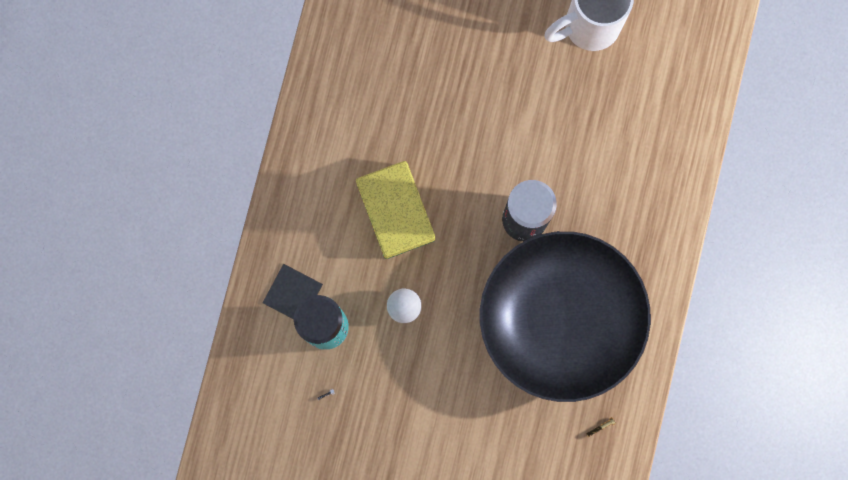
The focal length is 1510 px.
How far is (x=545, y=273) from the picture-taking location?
1759mm

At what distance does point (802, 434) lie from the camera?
8.600 ft

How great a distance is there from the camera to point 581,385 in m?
1.725

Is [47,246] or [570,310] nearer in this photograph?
[570,310]

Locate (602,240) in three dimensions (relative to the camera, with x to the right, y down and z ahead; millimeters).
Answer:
(203, 1, 1718)

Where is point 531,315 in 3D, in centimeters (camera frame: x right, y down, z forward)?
(12.5, 8.8, 175.6)

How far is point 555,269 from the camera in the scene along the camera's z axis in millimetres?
1758

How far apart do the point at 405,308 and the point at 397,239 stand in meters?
0.081

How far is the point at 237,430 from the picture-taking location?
1745 mm

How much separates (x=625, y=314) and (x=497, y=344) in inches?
6.02

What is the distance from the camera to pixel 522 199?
1.641 meters

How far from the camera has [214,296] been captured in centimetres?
265.2

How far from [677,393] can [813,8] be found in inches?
28.98

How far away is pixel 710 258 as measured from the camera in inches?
104.68

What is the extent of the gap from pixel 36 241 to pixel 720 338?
1.216 m

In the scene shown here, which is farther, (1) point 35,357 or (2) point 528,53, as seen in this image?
(1) point 35,357
